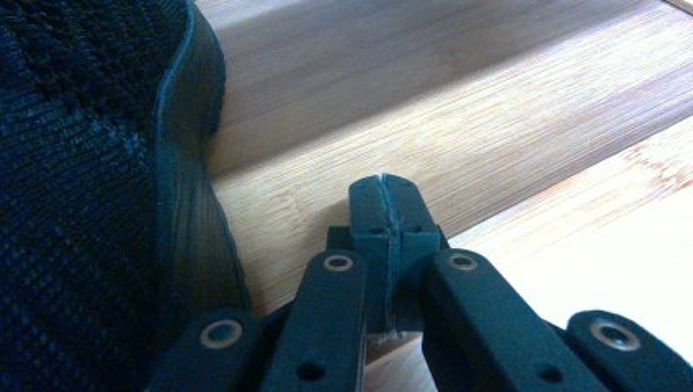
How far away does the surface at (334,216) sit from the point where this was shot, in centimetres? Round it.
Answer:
~12 centimetres
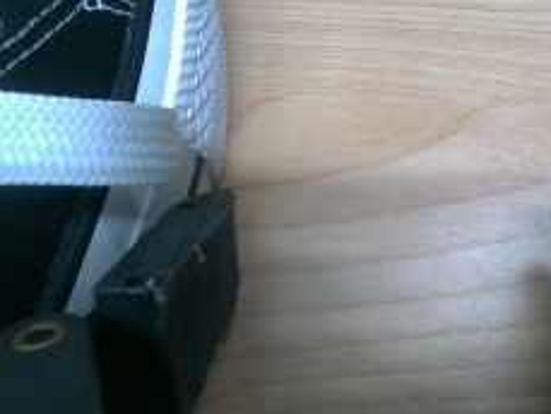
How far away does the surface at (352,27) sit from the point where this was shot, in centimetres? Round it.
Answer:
~14 centimetres
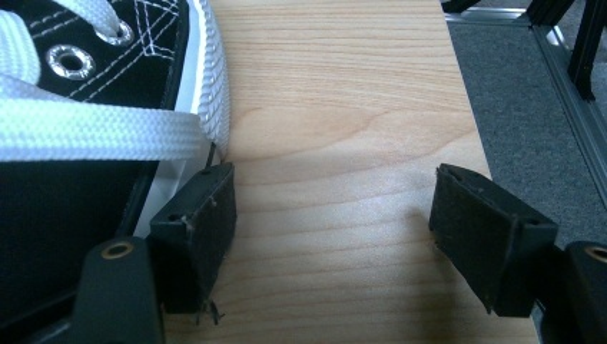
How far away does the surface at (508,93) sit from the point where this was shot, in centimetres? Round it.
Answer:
~90 centimetres
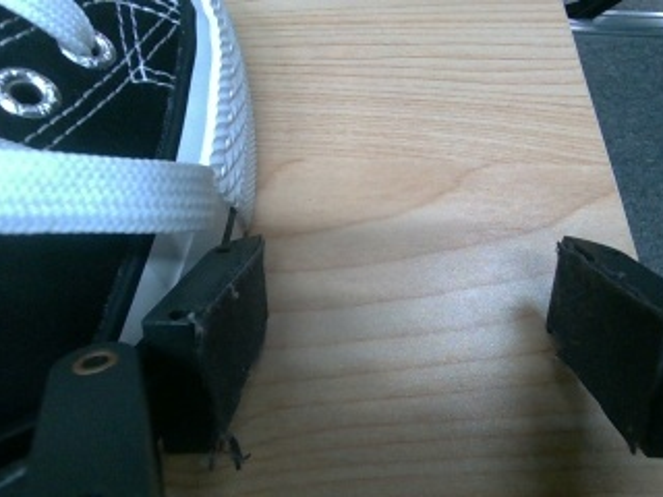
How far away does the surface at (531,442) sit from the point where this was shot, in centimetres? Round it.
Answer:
~9 centimetres
